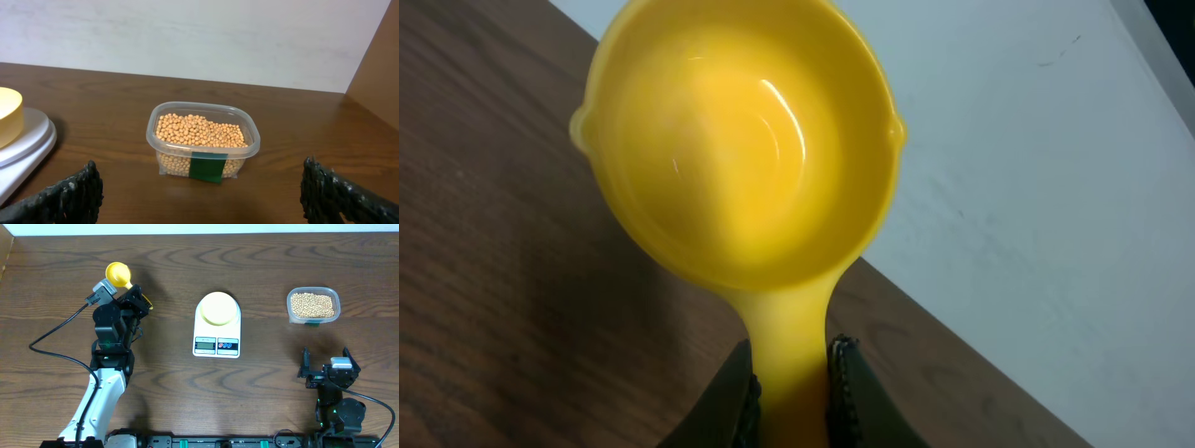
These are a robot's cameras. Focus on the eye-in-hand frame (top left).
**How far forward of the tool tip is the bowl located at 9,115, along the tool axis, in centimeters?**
Around 15.5 cm forward.

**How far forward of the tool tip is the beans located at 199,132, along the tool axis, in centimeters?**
Around 18.8 cm forward.

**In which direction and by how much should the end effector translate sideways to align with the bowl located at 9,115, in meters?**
For the bowl located at 9,115: 0.239 m to the left.

